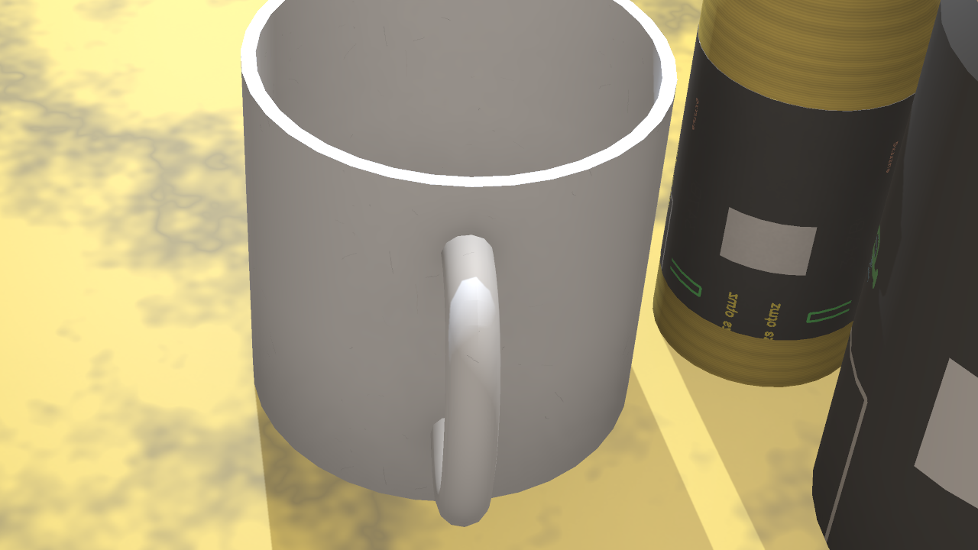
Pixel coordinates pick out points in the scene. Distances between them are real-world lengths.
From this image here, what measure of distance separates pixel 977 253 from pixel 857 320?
5.2 cm

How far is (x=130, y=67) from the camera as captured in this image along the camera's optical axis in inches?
18.82

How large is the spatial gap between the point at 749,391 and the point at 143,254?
0.501ft

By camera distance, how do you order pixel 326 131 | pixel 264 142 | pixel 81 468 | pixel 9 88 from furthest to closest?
pixel 9 88
pixel 326 131
pixel 81 468
pixel 264 142

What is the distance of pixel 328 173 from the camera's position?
0.311 meters

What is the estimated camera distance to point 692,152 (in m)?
0.369

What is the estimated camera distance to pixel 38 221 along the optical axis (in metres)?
0.423

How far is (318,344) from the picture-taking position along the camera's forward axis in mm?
340

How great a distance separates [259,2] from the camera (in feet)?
1.671

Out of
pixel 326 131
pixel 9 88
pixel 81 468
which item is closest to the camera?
pixel 81 468

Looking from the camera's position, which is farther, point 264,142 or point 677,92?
point 677,92

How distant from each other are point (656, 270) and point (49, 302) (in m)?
0.150

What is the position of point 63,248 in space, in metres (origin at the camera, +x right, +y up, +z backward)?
(-0.106, 0.007, -0.415)

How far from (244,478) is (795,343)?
129 millimetres

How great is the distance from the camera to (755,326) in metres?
0.381

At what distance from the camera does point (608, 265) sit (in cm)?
33.3

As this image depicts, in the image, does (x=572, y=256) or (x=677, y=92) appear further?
(x=677, y=92)

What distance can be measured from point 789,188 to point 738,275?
1.09 inches

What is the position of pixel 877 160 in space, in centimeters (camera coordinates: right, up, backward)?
(8.3, 2.4, -35.4)

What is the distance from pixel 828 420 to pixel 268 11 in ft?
0.476

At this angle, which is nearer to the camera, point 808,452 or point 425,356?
point 425,356

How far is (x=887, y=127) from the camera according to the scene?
0.349 metres

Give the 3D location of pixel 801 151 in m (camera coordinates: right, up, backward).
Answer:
(0.065, 0.026, -0.349)
